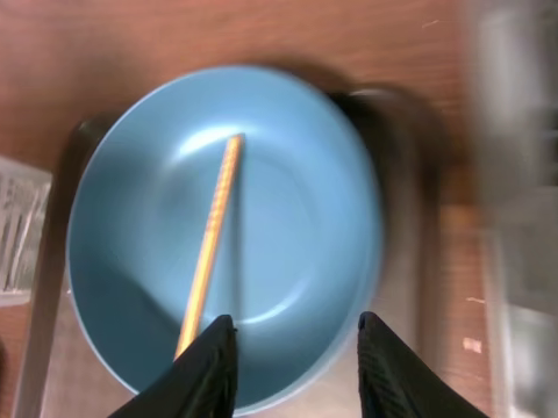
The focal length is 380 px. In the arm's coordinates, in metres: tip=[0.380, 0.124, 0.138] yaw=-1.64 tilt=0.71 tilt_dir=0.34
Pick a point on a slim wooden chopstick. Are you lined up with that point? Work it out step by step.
Slim wooden chopstick: pixel (213, 232)
Going straight down, the gripper lands at: (350, 319)
Error right in the image ≈ -0.100 m
Error up in the image ≈ 0.050 m
Image right, in the arm's axes = (cos(yaw), sin(yaw)) = (cos(-1.64), sin(-1.64)) = (-0.069, -0.998)
Image up, in the arm's axes = (-sin(yaw), cos(yaw)) = (0.998, -0.069)
Move = error right × image right + error up × image up = -0.100 × (-0.069, -0.998) + 0.050 × (0.998, -0.069) = (0.057, 0.096) m
New position = tip + move = (0.380, 0.124) + (0.057, 0.096) = (0.437, 0.220) m
Distance to move = √(0.057² + 0.096²) = 0.112 m
Lined up (within 0.02 m)? 0.112 ≥ 0.02, so no
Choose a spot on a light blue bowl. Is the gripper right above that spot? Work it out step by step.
Light blue bowl: pixel (295, 273)
Going straight down, the gripper lands at: (350, 319)
Error right in the image ≈ -0.044 m
Error up in the image ≈ 0.023 m
Image right, in the arm's axes = (cos(yaw), sin(yaw)) = (cos(-1.64), sin(-1.64)) = (-0.069, -0.998)
Image up, in the arm's axes = (-sin(yaw), cos(yaw)) = (0.998, -0.069)
Move = error right × image right + error up × image up = -0.044 × (-0.069, -0.998) + 0.023 × (0.998, -0.069) = (0.026, 0.042) m
New position = tip + move = (0.380, 0.124) + (0.026, 0.042) = (0.406, 0.166) m
Distance to move = √(0.026² + 0.042²) = 0.049 m
Lined up (within 0.02 m)? 0.049 ≥ 0.02, so no
